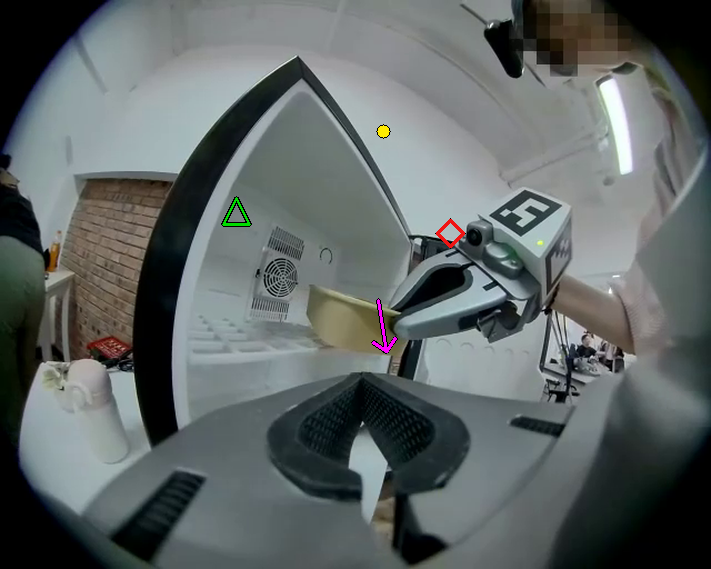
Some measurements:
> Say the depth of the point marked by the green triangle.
approx. 232 mm
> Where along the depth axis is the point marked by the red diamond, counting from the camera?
approx. 892 mm
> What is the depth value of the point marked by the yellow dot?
approx. 790 mm
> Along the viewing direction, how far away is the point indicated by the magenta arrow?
approx. 157 mm
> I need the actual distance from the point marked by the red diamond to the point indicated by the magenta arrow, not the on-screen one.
approx. 974 mm
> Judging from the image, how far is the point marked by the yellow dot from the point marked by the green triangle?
approx. 1041 mm
